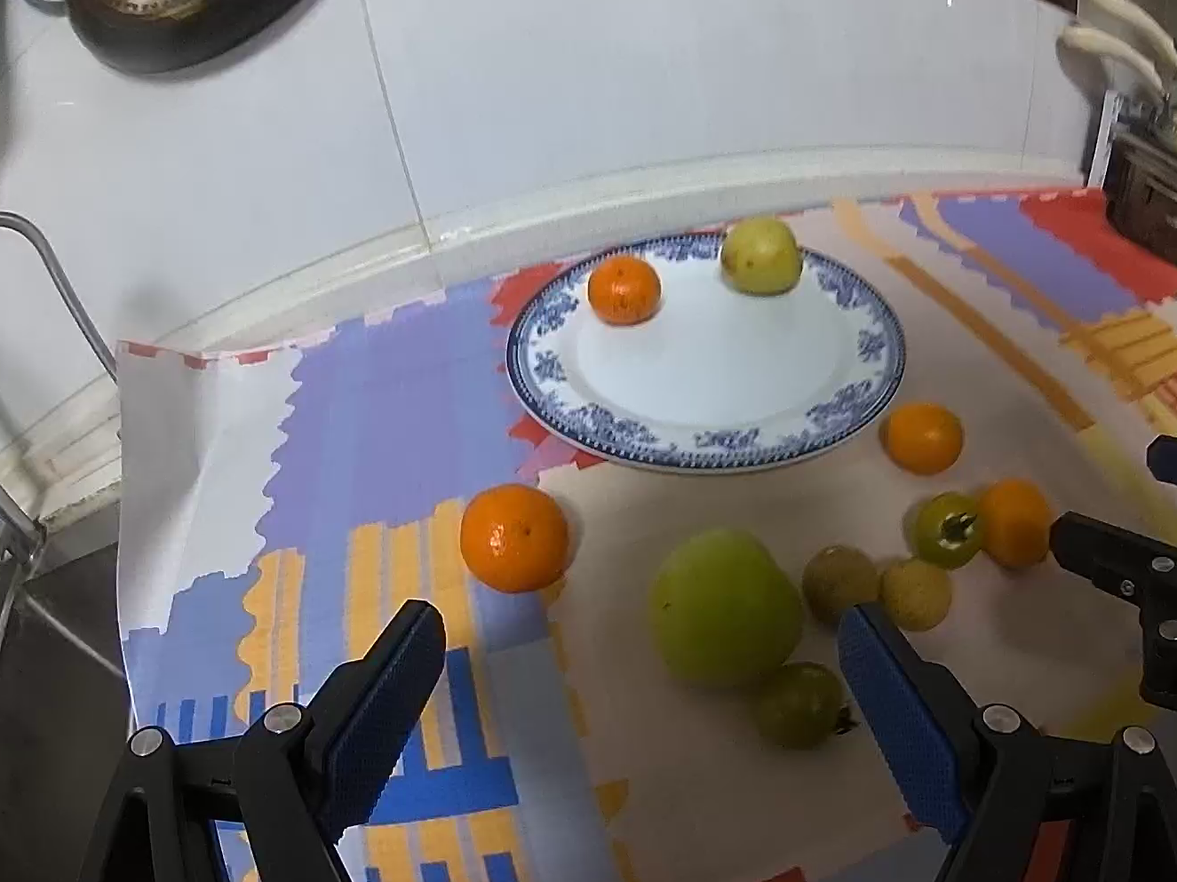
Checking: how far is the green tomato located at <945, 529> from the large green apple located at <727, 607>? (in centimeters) ~9.0 cm
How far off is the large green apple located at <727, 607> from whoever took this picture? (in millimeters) ~146 mm
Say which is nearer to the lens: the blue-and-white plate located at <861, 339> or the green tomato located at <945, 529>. the green tomato
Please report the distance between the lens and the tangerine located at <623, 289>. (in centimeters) ~28.8 cm
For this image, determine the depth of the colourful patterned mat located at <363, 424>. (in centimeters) ~27.8 cm
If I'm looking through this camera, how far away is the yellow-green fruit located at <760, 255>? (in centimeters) ~29.1 cm
